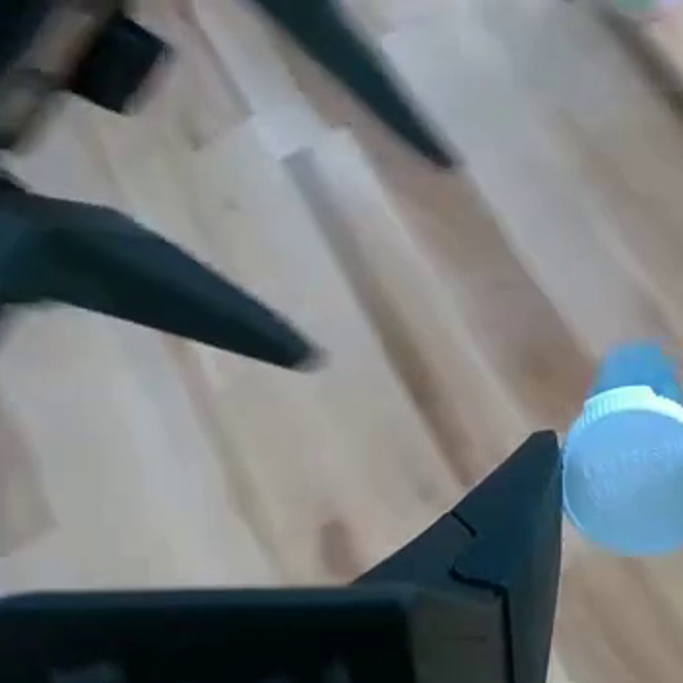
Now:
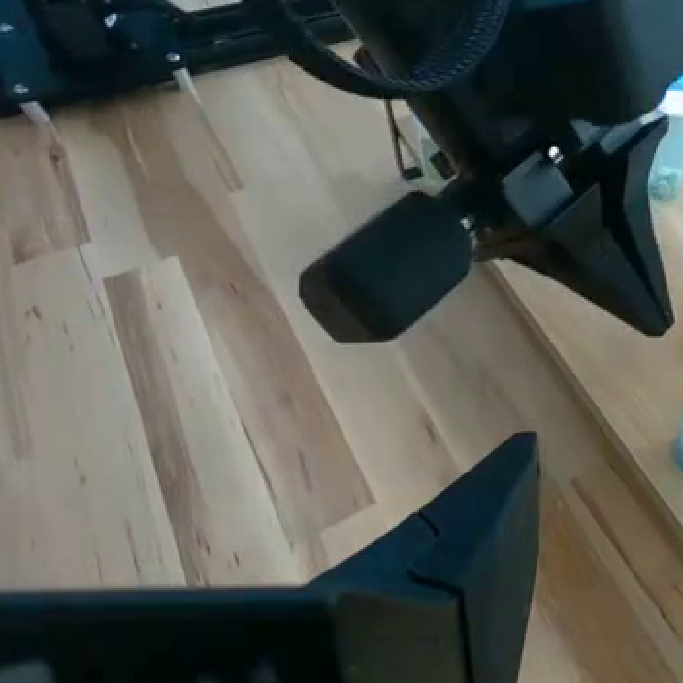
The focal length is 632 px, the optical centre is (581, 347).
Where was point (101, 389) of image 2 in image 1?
[316, 289]
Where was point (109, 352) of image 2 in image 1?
[310, 248]
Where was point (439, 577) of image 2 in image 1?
on the gripper
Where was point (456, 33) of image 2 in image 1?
moved
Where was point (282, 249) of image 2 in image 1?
[449, 108]
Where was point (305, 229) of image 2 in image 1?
[468, 80]
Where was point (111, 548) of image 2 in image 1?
[377, 450]
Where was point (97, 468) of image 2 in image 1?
[339, 372]
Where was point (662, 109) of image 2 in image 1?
out of view
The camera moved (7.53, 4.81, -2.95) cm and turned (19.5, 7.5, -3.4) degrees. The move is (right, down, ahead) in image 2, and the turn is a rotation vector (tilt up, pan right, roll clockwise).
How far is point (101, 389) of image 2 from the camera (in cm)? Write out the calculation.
Same point in image 1: (316, 289)
Lens distortion: too large to triangulate
Depth ≈ 34.4 cm
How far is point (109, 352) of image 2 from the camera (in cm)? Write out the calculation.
Same point in image 1: (310, 248)
Lens distortion: too large to triangulate
Depth ≈ 35.9 cm
